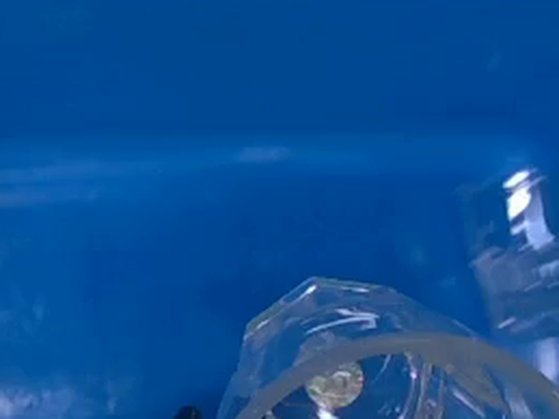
Between the surface at (x=296, y=180) and the surface at (x=3, y=35), the nearer to the camera turns out to be the surface at (x=3, y=35).
Depth-wise, of the surface at (x=337, y=249) and the surface at (x=158, y=59), the nearer is the surface at (x=158, y=59).
Between the surface at (x=361, y=57) and the surface at (x=406, y=275), the more distant from the lens is the surface at (x=406, y=275).
The z-distance from the camera to the surface at (x=223, y=193) is 39.4 centimeters.
The Euclidean distance from the surface at (x=3, y=35) to the surface at (x=361, y=57) measures 13.0 centimeters.
The distance from the surface at (x=406, y=275) to the surface at (x=158, y=59) is 17.0 centimeters.
The real-world distance between the surface at (x=296, y=180) and the surface at (x=223, y=193) is approximately 3.6 centimeters.
